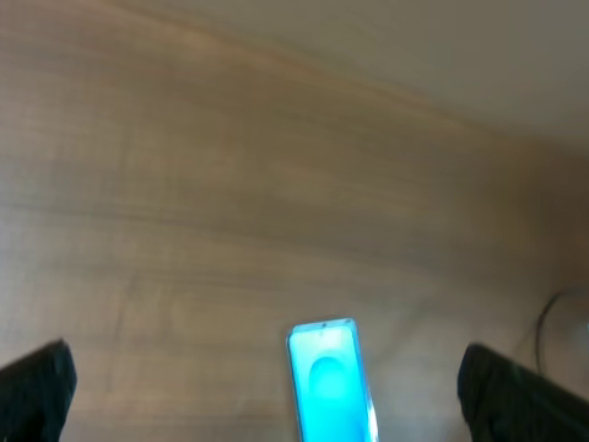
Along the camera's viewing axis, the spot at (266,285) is 36.2 cm out.
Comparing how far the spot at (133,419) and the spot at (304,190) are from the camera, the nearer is the spot at (133,419).
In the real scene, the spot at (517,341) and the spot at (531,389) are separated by 46.2 cm, point to point.
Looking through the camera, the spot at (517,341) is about 46.9 cm away.
